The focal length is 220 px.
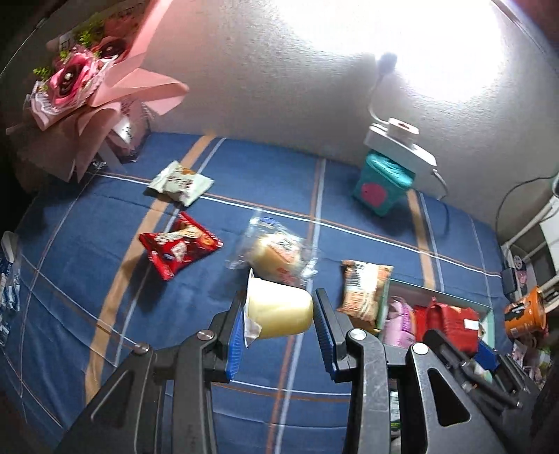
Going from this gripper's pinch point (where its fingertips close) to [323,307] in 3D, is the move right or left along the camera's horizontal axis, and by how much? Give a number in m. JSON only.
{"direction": "right", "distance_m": 0.023}

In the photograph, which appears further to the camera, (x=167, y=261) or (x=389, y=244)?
(x=389, y=244)

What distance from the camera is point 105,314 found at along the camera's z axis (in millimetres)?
195

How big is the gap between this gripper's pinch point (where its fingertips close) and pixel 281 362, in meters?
0.129

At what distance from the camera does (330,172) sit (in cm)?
37.5

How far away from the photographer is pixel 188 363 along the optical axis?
0.062 m

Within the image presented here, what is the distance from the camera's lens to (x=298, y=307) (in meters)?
0.112

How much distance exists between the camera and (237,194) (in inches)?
12.49

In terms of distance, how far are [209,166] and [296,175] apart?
0.494 ft

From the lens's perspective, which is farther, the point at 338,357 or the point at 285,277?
the point at 285,277

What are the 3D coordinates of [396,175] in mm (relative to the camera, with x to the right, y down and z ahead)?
(174, -95, 273)

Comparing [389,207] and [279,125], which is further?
[279,125]

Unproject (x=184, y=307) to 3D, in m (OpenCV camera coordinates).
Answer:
(-0.109, 0.079, 0.224)

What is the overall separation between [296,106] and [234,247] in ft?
0.846

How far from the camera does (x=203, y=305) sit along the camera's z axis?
0.229 metres

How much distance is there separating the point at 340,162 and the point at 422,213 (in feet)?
0.661

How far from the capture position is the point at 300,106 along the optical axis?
315mm

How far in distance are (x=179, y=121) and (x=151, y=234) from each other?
284mm

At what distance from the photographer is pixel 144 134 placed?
0.354 meters

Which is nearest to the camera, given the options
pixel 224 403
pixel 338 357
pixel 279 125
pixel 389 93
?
pixel 338 357

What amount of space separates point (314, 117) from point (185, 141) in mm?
253

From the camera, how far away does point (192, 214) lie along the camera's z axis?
0.945 ft

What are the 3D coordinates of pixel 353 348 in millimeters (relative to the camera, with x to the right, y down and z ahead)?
(30, 44, 74)

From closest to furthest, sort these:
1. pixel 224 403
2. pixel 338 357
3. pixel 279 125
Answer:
1. pixel 338 357
2. pixel 224 403
3. pixel 279 125

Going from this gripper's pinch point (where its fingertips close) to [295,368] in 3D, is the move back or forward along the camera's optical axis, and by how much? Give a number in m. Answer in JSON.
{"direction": "forward", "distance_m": 0.078}

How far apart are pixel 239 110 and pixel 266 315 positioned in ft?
1.191

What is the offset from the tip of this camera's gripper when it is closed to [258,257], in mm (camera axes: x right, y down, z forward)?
(-21, -15, 99)
